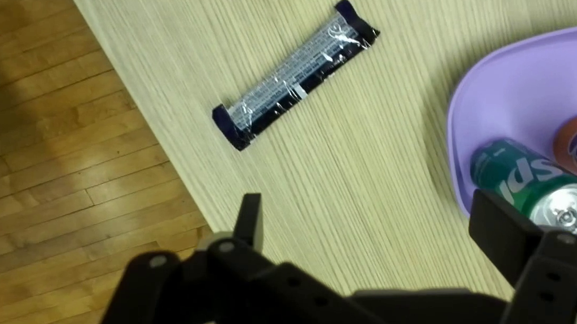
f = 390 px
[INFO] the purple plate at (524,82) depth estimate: 351 mm
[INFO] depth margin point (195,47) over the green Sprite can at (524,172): 46 mm
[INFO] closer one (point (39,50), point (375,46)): Point (375,46)
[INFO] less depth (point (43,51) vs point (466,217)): Point (466,217)
